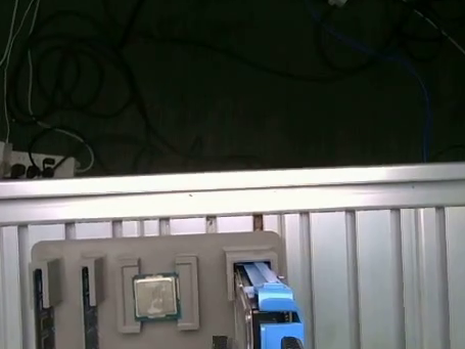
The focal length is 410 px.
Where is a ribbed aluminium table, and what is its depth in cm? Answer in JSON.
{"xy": [421, 286], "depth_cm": 35.1}
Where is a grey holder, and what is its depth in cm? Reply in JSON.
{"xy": [207, 255], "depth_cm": 33.7}
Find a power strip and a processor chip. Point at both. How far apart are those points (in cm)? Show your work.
Power strip: at (34, 164), depth ≈ 114.4 cm
Processor chip: at (156, 298), depth ≈ 32.3 cm
Offset across the image ≈ 54.3 cm
Depth offset = 114.4 - 32.3 = 82.1 cm
Distance = √(offset across the image² + depth offset²) = √(54.3² + 82.1²) = 98.4 cm
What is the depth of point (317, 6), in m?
1.19
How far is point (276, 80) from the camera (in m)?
1.18
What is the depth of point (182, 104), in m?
1.17
